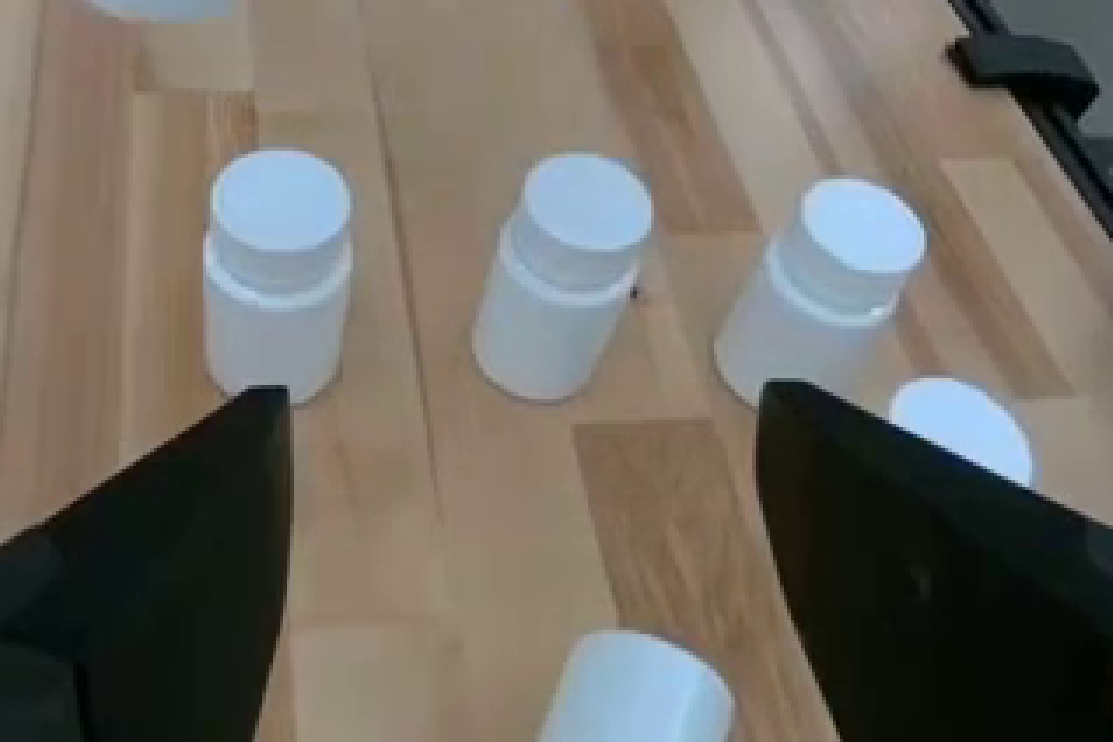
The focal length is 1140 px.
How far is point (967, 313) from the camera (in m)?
0.39
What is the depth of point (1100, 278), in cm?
41.5
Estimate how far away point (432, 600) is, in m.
0.30
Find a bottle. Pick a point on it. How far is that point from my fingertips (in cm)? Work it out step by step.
Where the fingertips would meet: at (540, 437), depth: about 11.0 cm
Bottle: at (572, 243), depth: about 29.6 cm
Forward = object depth - fingertip depth = 29.6 - 11.0 = 18.6 cm
Right of the fingertips: about 2.6 cm
Down from the fingertips: about -1.8 cm
Straight-line distance = sqrt(forward^2 + right^2 + down^2) = sqrt(18.6^2 + 2.6^2 + (-1.8)^2) = 18.9 cm
